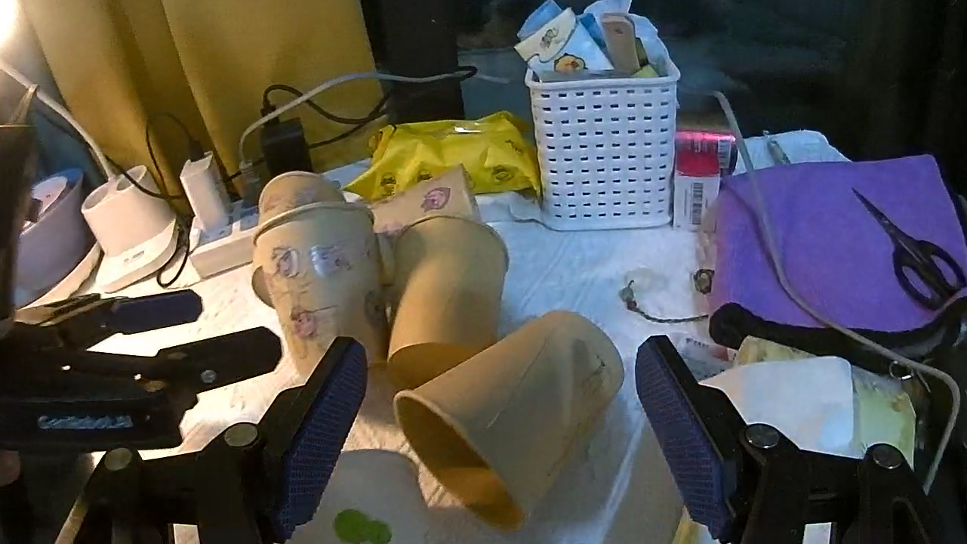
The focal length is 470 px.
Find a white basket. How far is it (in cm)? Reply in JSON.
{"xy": [606, 134], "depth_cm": 30.0}
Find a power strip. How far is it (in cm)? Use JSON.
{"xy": [220, 250], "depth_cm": 33.7}
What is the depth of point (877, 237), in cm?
23.4
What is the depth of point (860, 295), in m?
0.21
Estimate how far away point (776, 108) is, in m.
0.53
